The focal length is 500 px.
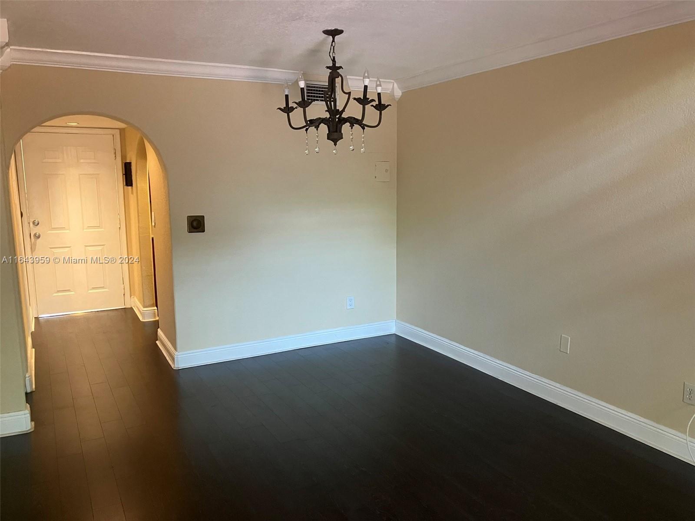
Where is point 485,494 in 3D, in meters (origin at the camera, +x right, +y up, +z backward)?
(0.67, -1.13, -2.43)

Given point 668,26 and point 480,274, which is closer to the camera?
point 668,26

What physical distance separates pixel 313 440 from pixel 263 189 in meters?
2.18

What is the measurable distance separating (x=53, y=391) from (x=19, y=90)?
2141 millimetres

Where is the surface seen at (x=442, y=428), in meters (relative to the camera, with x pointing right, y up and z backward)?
(0.59, -1.04, -3.10)

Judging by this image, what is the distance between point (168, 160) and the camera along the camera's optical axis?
388 centimetres

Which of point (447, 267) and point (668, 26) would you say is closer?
point (668, 26)

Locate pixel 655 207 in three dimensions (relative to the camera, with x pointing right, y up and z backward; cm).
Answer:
(169, 29, -276)

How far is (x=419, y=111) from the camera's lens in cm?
445

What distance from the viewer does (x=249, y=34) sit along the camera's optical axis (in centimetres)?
303

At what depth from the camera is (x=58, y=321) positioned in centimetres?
570

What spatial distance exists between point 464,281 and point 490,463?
1.70 m

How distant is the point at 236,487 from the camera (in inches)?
98.5

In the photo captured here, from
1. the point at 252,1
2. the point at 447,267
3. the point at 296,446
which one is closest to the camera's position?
the point at 252,1

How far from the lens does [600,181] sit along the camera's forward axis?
3.01 m

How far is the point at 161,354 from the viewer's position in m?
4.51

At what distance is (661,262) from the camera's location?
275cm

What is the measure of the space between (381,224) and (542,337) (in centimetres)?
191

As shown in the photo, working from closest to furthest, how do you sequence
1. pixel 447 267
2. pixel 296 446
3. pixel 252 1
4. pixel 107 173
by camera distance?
pixel 252 1 → pixel 296 446 → pixel 447 267 → pixel 107 173

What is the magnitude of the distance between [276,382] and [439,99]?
8.73 feet

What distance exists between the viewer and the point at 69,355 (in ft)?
14.8

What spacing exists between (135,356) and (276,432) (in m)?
2.05
